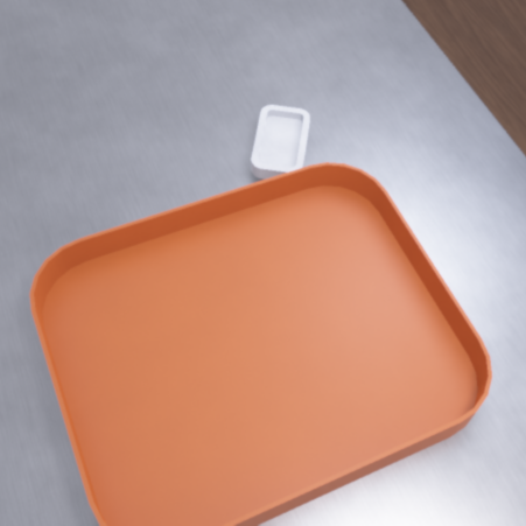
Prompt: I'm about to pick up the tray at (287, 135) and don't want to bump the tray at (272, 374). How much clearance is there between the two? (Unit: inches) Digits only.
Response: 0.4

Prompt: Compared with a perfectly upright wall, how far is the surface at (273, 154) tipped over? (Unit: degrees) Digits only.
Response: 90

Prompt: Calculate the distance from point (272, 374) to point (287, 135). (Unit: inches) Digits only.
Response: 8.7

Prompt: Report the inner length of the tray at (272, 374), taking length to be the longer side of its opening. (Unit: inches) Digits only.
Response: 10.8

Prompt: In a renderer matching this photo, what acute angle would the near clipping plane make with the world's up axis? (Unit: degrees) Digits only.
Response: 58

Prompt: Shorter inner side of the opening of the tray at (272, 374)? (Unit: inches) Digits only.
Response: 8.9

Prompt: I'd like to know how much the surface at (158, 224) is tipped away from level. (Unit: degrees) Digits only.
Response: 90

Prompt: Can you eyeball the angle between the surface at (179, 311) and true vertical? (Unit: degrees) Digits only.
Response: 90

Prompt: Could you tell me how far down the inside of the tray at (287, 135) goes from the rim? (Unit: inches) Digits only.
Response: 0.3

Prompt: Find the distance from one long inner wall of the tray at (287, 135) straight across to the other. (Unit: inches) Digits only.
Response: 1.3

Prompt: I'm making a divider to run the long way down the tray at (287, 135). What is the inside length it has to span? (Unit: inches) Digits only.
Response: 2.4

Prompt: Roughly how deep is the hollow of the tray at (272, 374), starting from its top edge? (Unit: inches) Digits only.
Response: 1.1

